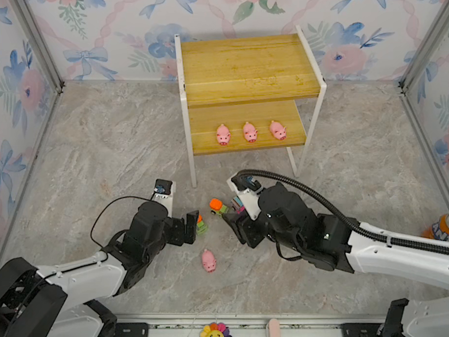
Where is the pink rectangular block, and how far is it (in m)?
(275, 324), 0.753 m
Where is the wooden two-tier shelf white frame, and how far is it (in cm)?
(234, 83), 76.8 cm
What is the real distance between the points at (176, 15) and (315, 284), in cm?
79.0
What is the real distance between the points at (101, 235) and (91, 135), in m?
0.321
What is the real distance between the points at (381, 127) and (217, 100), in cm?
63.1
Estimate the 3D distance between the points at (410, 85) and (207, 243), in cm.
86.5
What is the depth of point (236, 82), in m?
0.770
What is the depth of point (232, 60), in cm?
80.9
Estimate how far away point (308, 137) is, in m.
0.859
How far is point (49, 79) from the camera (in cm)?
120.8
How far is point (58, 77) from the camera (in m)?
1.231
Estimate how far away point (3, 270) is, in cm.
46.9
